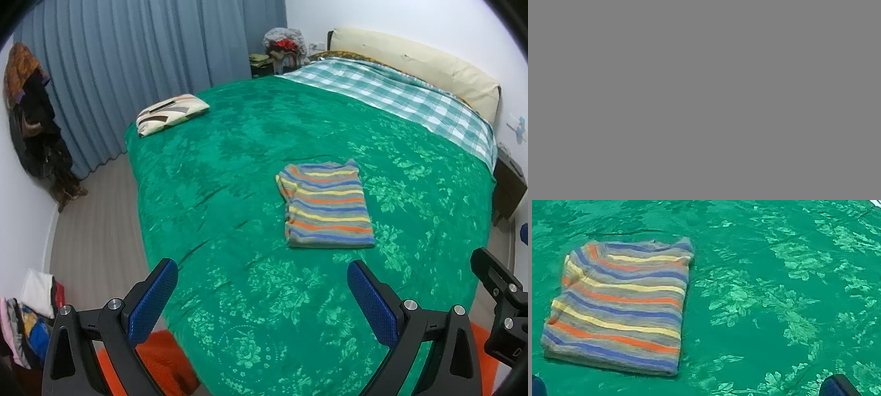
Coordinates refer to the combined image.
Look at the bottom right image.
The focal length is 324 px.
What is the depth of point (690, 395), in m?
0.38
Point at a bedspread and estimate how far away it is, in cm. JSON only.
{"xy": [781, 290], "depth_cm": 52.1}
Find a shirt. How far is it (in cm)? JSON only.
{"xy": [621, 306], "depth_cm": 47.0}
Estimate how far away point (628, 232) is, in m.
0.62
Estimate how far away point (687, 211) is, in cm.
70.4
